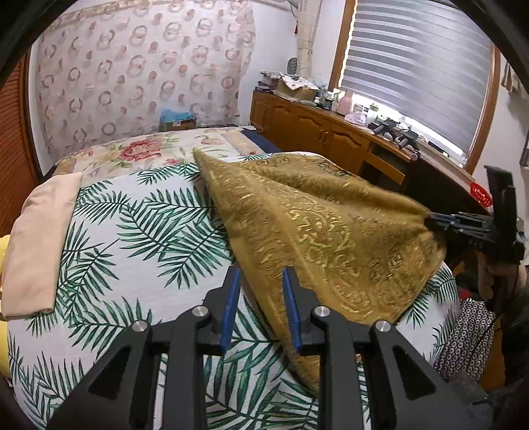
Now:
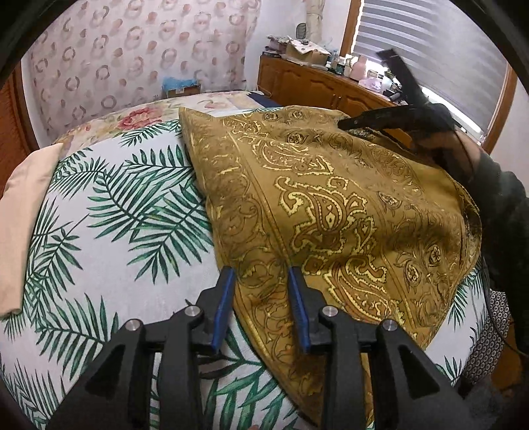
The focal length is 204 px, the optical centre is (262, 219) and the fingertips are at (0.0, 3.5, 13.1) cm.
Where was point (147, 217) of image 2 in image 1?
[171, 244]
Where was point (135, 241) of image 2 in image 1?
[162, 261]
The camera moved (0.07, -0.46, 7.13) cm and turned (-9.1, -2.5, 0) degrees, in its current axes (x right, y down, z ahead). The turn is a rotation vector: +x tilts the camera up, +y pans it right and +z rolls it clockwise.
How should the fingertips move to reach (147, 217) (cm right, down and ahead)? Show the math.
Match in image 1: (171, 244)
Lens distortion: too large to triangulate
Estimated depth ~ 15.3 cm
Right of the camera ~ -9.7 cm
Down from the camera ~ -0.2 cm
From the fingertips = (right, down, depth) - fingertips = (-9.7, -0.2, 15.3) - (0.0, 3.5, 13.1) = (-9.7, -3.7, 2.2) cm
Between the fingers? no
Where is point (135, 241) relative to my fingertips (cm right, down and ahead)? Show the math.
Match in image 1: (162, 261)
Lens distortion: too large to triangulate
Estimated depth ~ 13.6 cm
Right of the camera ~ -9.9 cm
Down from the camera ~ 1.7 cm
From the fingertips = (right, down, depth) - fingertips = (-9.9, 1.7, 13.6) - (0.0, 3.5, 13.1) = (-9.9, -1.8, 0.5) cm
Between the fingers? no
